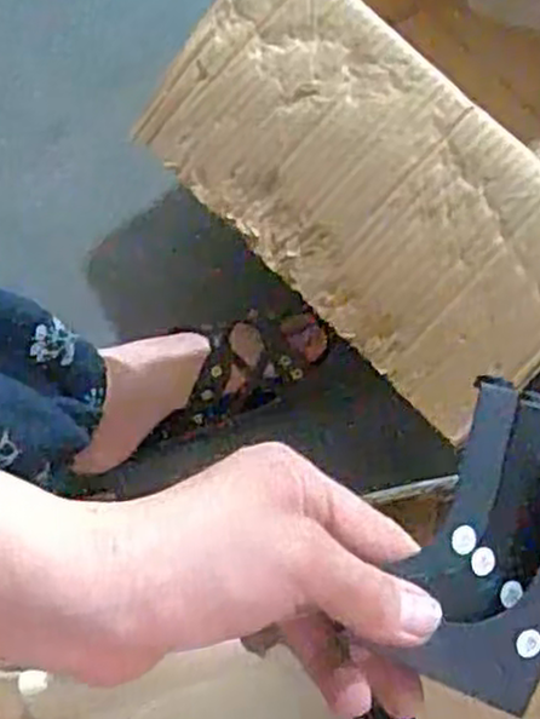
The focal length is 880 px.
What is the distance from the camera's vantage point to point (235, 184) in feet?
1.897

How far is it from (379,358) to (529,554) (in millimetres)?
242

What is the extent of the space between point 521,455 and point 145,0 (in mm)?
716

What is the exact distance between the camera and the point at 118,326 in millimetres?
817

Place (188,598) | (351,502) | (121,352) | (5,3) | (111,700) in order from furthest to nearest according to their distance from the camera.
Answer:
(5,3)
(121,352)
(111,700)
(351,502)
(188,598)

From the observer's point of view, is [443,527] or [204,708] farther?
[204,708]

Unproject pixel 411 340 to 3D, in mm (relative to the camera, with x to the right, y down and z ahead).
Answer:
(91, -12, 560)

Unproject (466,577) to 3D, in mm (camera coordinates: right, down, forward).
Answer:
(75, 83, 334)

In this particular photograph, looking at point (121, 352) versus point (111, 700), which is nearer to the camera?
point (111, 700)

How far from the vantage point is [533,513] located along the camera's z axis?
34.3 centimetres

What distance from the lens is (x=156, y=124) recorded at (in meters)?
0.587

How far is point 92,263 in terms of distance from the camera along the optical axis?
32.64 inches

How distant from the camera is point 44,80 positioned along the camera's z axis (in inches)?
35.28

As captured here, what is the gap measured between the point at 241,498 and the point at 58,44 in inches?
29.12

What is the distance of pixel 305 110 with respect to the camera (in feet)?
1.843

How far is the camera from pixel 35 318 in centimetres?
54.9

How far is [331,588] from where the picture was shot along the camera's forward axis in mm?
279

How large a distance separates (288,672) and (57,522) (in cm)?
34.1

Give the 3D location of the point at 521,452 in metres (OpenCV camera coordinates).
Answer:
(0.100, 0.037, 0.344)

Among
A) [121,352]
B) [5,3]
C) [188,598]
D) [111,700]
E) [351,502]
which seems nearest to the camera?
[188,598]

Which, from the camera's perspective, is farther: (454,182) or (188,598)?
(454,182)

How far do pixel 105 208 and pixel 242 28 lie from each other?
316mm

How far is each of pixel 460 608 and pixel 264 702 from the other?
0.264 m
